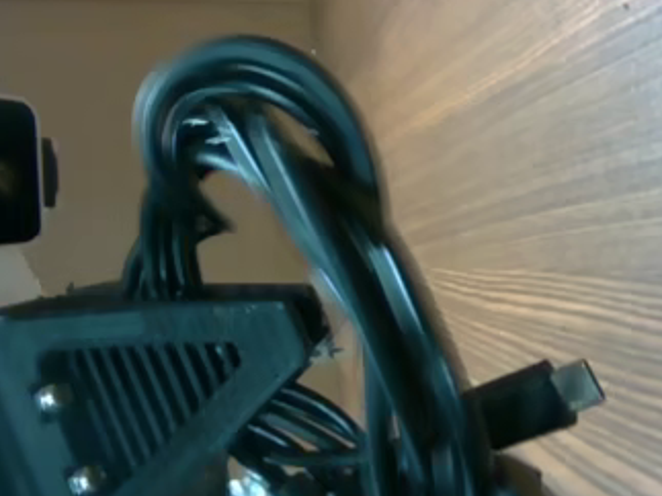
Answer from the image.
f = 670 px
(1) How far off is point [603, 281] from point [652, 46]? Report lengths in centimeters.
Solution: The distance is about 11.8cm.
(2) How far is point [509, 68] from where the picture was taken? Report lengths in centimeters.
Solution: Looks like 41.8cm.
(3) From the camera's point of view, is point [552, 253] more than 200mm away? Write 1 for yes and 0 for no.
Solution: 1
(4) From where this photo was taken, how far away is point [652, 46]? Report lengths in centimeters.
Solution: It's 28.8cm away.
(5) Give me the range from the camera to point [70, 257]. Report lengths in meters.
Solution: Depth: 0.913m.
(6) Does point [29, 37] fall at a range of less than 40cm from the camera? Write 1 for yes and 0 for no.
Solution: 0
